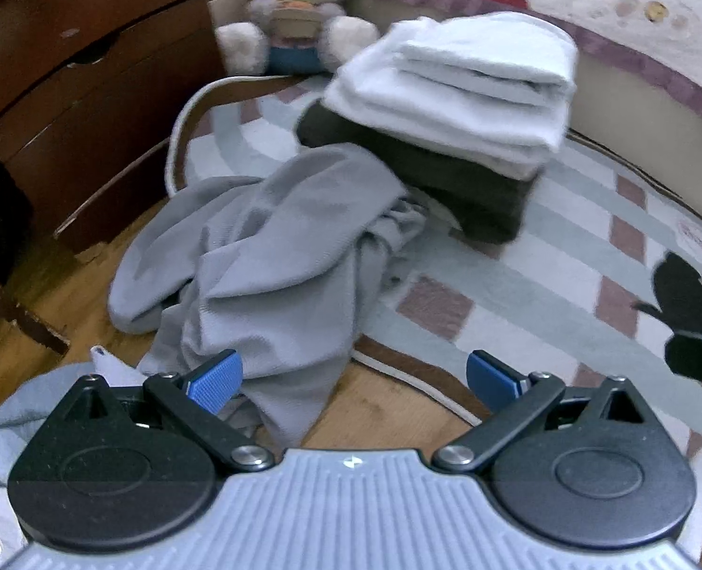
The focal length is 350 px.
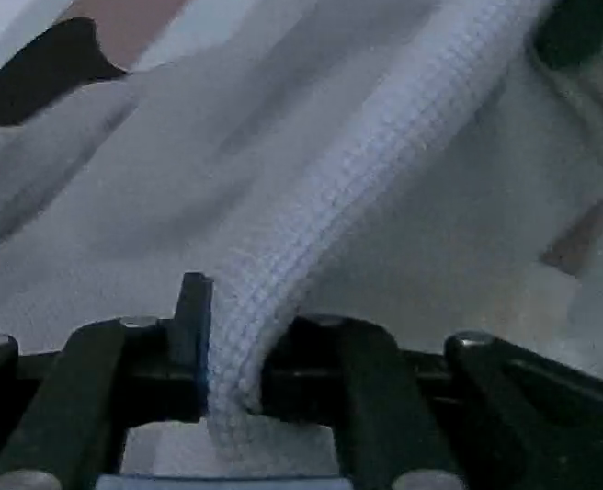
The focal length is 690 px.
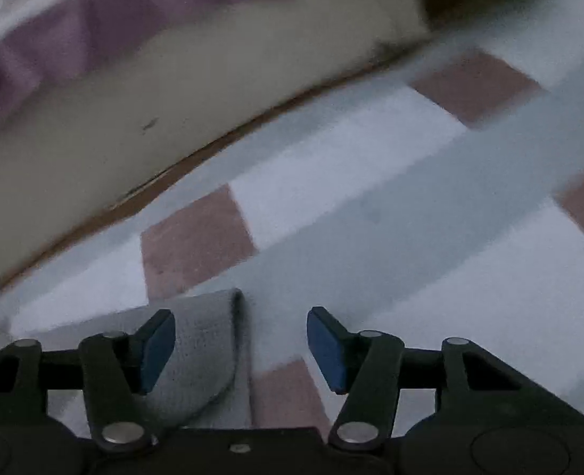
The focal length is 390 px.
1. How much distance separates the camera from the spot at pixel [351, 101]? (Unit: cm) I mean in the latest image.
I'd say 24.9 cm.
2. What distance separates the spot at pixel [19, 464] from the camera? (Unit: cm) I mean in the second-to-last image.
Maybe 6.7 cm.
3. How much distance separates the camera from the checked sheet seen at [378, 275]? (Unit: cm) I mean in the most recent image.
Looks like 17.4 cm.
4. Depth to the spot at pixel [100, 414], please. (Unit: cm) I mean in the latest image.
5.6 cm from the camera.
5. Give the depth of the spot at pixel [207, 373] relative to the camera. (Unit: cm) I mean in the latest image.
Approximately 16.3 cm.
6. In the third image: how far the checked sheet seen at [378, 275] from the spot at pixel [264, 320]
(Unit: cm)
It's about 5.6 cm.
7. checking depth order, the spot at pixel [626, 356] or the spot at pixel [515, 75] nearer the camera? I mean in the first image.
The spot at pixel [515, 75] is closer to the camera.
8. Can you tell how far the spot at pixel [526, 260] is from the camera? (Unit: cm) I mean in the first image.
45.4 cm from the camera.
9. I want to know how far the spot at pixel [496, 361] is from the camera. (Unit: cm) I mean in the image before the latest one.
The depth is 9.5 cm.
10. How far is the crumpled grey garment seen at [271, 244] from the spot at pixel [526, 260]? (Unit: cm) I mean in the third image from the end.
It's about 34.2 cm.
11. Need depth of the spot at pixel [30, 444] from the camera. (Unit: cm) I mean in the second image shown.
Its depth is about 7.1 cm.
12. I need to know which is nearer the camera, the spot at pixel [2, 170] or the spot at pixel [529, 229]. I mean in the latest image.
the spot at pixel [529, 229]
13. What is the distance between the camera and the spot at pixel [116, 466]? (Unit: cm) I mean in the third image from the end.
About 5.2 cm.
